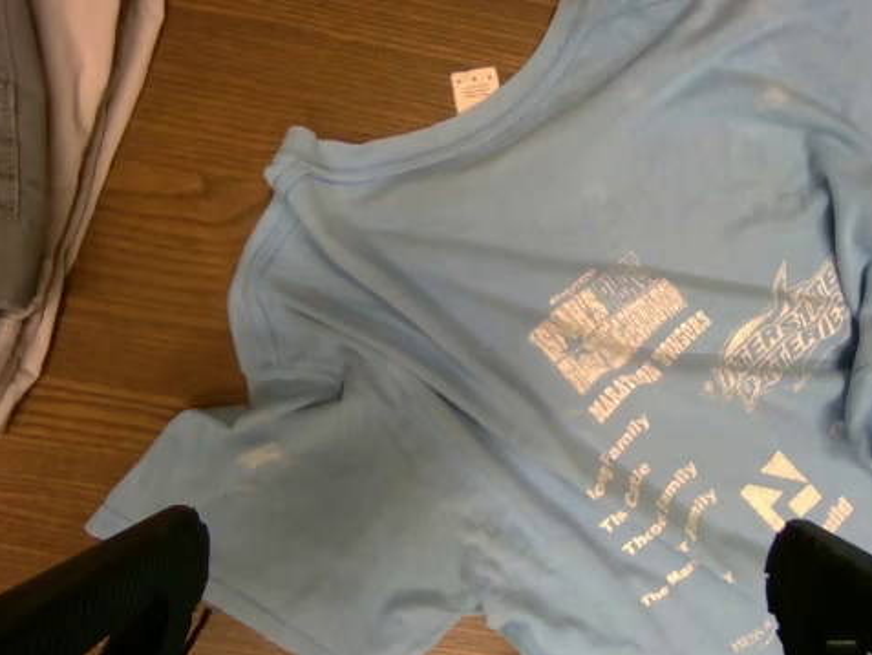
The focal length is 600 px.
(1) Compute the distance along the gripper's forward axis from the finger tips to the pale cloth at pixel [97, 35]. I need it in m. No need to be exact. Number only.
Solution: 0.24
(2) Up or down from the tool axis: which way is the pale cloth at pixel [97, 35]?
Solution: up
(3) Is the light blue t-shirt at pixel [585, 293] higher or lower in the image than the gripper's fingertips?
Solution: higher
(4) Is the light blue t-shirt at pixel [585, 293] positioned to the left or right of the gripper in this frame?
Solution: right
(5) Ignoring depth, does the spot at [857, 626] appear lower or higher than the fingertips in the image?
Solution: lower
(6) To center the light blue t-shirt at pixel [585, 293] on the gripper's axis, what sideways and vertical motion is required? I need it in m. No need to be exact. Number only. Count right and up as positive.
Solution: 0.05, -0.06
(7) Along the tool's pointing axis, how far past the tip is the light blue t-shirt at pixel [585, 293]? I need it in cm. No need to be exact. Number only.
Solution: 25
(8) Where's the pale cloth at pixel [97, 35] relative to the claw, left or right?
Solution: left
